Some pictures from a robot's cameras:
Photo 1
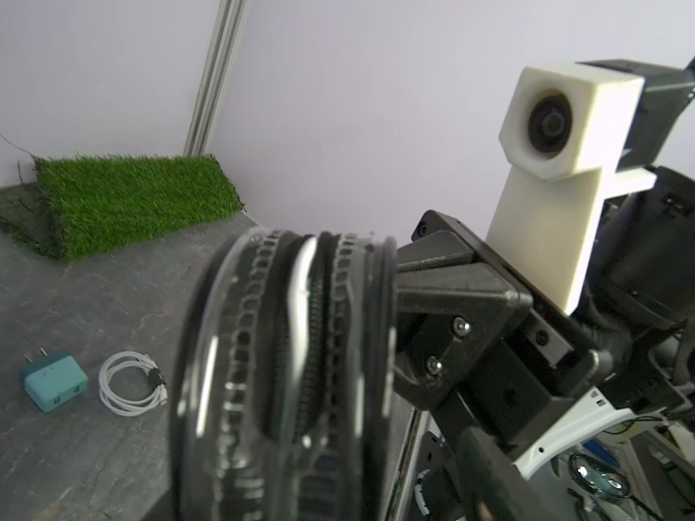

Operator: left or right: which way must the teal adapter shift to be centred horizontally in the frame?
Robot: right
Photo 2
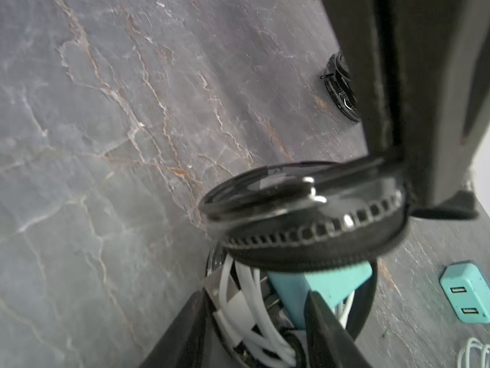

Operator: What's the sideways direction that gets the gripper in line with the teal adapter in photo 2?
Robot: right
